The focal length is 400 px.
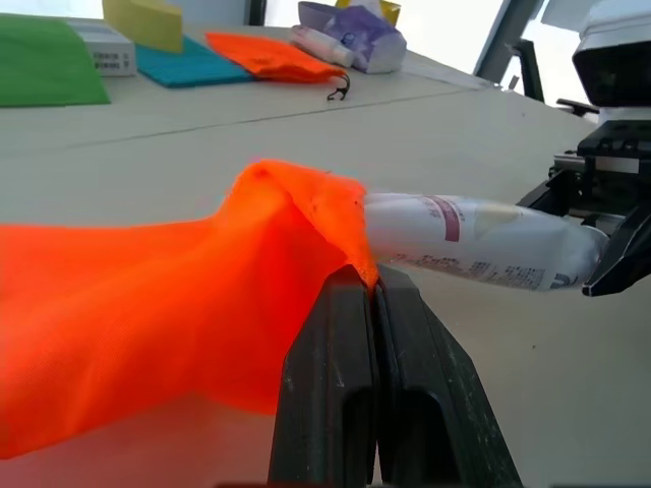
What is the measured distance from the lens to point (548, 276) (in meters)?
0.165

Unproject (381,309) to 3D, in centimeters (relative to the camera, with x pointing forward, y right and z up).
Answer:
(7.4, 1.1, -1.2)

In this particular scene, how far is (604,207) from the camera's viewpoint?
0.205 m

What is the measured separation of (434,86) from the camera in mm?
687

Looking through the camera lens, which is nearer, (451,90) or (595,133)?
(595,133)

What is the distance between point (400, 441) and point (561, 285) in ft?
0.452

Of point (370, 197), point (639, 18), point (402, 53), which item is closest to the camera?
point (370, 197)

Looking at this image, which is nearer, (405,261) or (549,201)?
(405,261)

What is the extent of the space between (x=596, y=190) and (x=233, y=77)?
0.412 meters

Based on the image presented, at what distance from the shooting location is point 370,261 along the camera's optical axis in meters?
0.088

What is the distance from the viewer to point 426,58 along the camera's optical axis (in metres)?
0.888

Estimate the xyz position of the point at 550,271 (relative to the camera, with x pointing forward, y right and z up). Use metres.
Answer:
(0.164, 0.094, -0.011)

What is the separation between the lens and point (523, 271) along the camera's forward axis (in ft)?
0.529

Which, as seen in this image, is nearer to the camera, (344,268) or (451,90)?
(344,268)

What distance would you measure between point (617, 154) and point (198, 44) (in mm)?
568

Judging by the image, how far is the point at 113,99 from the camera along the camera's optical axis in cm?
37.7

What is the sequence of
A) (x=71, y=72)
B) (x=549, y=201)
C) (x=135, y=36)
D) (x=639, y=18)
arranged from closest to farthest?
1. (x=639, y=18)
2. (x=549, y=201)
3. (x=71, y=72)
4. (x=135, y=36)

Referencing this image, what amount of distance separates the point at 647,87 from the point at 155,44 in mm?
538

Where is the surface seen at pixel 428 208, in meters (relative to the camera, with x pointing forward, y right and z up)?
(0.135, 0.035, 0.013)

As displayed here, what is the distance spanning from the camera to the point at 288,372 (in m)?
0.064

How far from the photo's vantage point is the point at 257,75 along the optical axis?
0.495 metres

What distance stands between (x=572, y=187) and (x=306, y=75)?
40.3 cm

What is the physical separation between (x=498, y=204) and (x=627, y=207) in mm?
91
